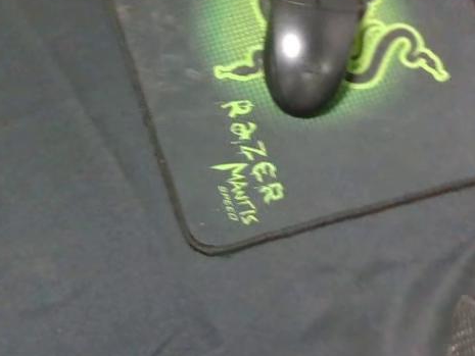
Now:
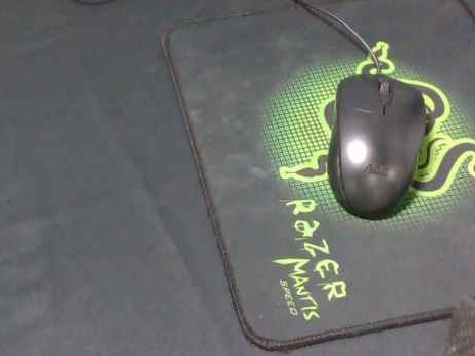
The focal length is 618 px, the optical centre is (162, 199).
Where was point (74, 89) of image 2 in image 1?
out of view
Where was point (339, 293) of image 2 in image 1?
[276, 195]
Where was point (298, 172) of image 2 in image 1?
[233, 71]
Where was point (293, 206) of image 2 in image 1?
[229, 108]
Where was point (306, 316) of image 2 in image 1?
[245, 220]
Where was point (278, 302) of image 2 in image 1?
[217, 208]
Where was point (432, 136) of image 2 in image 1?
[365, 22]
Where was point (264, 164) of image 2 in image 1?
[198, 64]
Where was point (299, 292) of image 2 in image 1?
[237, 196]
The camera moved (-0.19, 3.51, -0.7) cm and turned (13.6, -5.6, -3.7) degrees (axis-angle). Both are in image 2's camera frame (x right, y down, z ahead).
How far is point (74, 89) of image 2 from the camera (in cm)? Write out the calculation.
Same point in image 1: out of view, so can't triangulate
Depth by eye ≈ 46.3 cm
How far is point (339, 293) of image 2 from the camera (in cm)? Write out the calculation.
Same point in image 1: (276, 195)
Lens distortion: small
Corrected for the turn = (276, 195) rotated by (-13.6, 5.6, 3.7) degrees = (339, 356)
Disparity in y = 356 - 293 = 63 px
Pixels from centre = 356 - 199 = 157 px
Depth = (focal length · move down - pixels from centre · move ahead) / disparity = (618 · 3.51 - 157 · (-0.7)) / 63 = (2169.18 - (-109.9)) / 63 = 2279.08 / 63 = 36.2 cm
